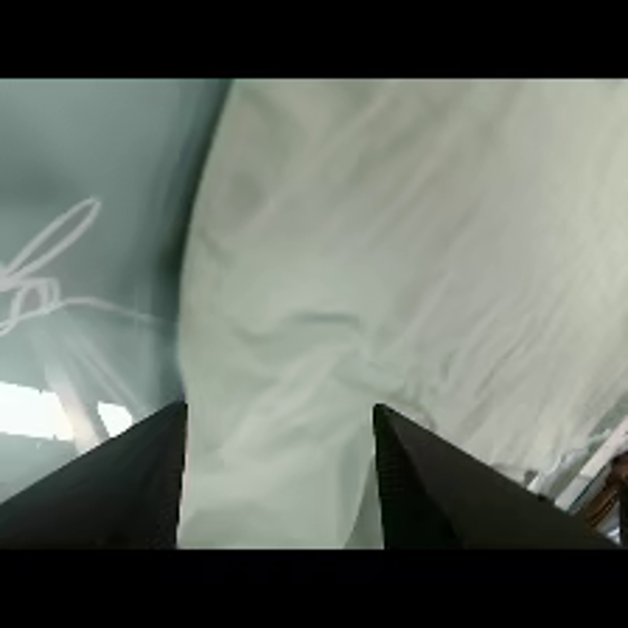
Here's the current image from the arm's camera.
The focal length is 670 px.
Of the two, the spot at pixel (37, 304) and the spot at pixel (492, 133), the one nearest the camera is the spot at pixel (37, 304).
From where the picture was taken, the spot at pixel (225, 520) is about 312 mm away.
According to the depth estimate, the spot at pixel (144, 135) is 172 mm from the camera.
